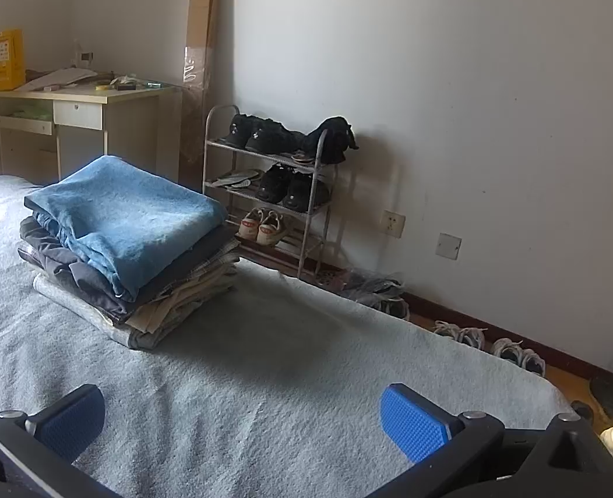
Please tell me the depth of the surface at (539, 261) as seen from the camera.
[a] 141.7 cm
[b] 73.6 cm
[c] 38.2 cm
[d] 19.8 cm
[a]
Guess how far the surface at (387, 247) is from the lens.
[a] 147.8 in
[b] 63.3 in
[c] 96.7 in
[b]
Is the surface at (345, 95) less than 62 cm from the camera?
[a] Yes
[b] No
[b]
